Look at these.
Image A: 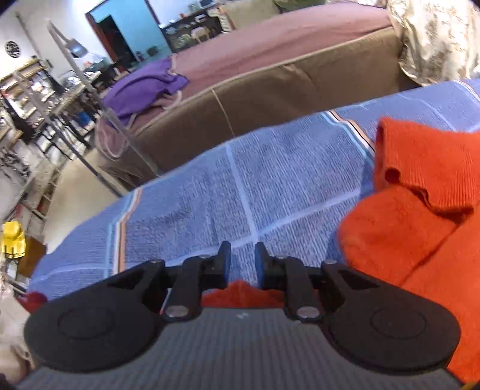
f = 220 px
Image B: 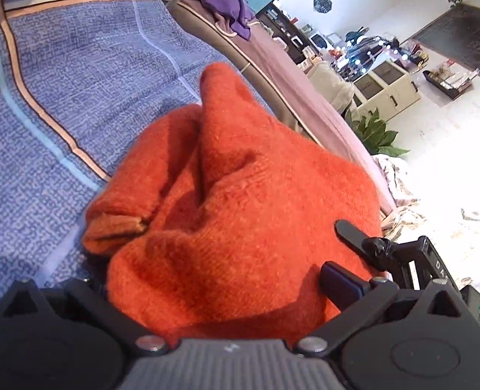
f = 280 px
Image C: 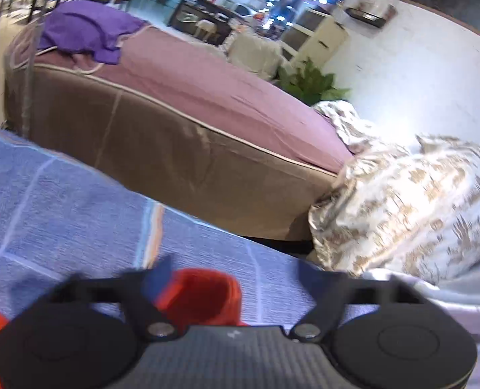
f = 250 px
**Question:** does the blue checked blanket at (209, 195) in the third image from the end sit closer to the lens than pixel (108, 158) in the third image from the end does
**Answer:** Yes

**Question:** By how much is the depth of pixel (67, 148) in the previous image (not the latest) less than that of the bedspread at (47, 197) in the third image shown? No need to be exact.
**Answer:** 111 mm

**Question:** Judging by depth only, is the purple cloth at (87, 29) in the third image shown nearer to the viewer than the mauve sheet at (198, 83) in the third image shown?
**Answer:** Yes

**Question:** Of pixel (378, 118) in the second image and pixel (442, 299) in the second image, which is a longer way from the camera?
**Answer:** Pixel (378, 118) in the second image

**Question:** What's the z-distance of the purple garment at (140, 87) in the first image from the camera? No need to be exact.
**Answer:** ~561 mm

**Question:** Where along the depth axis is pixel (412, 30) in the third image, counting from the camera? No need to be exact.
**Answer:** ~1348 mm

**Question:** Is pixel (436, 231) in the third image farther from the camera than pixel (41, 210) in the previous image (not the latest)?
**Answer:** Yes

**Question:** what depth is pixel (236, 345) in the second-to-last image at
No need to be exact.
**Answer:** ~60 mm

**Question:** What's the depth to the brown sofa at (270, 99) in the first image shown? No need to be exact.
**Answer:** ~604 mm

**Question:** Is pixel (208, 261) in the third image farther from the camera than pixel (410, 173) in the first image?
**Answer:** Yes

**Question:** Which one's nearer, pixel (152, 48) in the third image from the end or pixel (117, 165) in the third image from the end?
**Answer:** Pixel (117, 165) in the third image from the end

